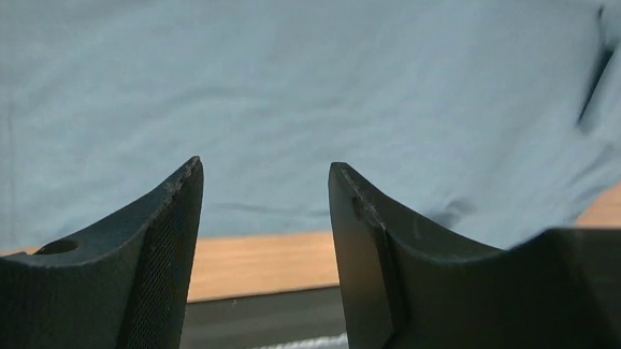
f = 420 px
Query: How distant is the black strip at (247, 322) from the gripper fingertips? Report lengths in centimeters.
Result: about 36.5 cm
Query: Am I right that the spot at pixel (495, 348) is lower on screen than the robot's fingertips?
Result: yes
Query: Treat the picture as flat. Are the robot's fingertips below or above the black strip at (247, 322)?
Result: above
